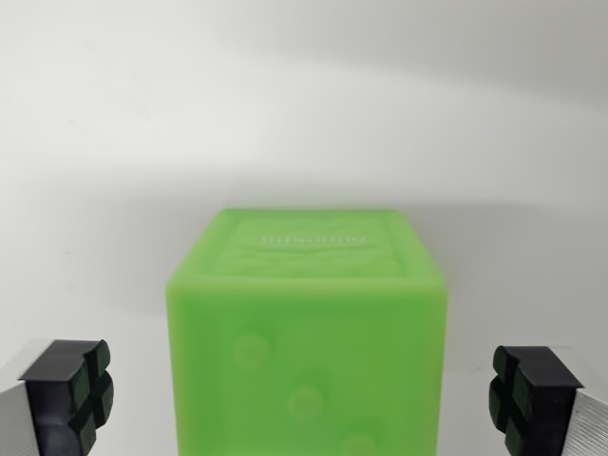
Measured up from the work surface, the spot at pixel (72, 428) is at 2.4 inches.
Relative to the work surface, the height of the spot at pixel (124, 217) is 0.0 inches.
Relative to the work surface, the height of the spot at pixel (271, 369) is 2.0 inches.
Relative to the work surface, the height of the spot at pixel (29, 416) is 2.4 inches.
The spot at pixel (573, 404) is 2.3 inches above the work surface.
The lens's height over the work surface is 5.4 inches.
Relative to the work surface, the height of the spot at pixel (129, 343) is 0.0 inches.
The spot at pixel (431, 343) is 2.1 inches above the work surface.
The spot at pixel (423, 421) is 2.0 inches above the work surface.
